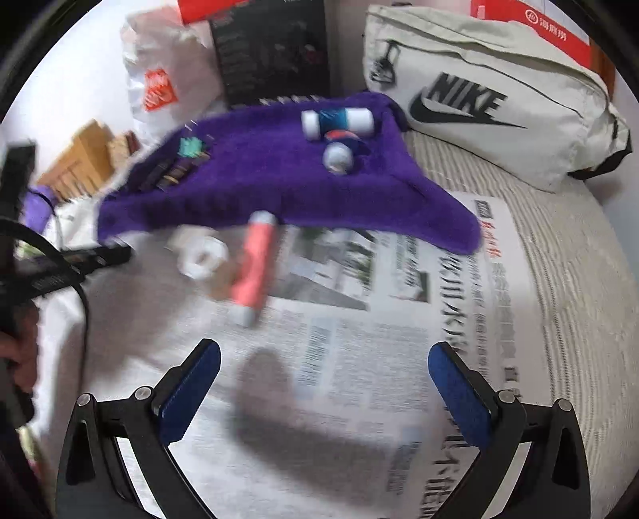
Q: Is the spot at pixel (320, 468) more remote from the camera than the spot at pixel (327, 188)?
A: No.
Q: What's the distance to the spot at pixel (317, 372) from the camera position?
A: 116 mm.
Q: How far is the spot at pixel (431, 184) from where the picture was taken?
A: 136 mm.
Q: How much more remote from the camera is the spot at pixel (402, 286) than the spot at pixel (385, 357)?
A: 25 mm.
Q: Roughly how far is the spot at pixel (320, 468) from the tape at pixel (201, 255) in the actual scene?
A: 132 mm.
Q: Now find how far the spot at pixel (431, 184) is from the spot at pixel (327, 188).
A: 67 mm.
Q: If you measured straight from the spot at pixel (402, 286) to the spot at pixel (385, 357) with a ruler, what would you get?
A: 46 mm.
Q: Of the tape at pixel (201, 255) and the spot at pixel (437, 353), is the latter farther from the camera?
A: No.
